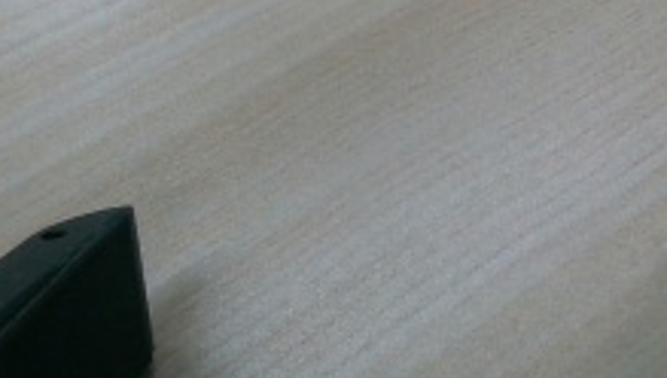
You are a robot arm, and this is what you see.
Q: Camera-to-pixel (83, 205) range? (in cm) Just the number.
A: 11.9
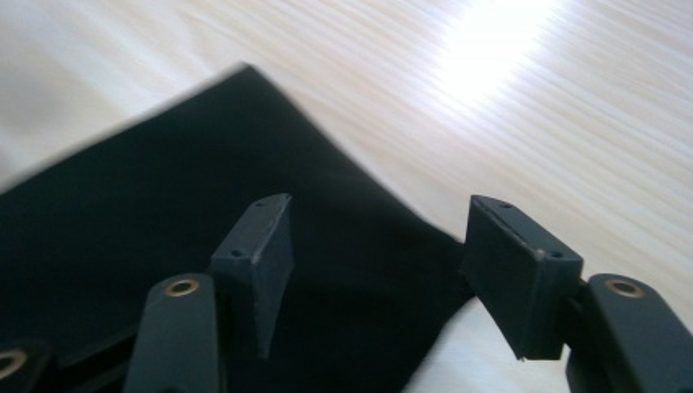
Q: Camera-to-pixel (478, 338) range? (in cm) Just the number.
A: 15.2
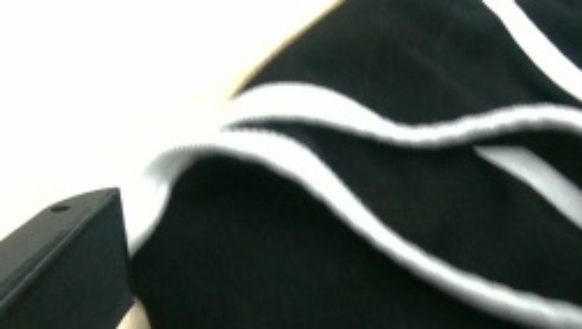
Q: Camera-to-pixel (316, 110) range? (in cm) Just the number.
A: 14.3
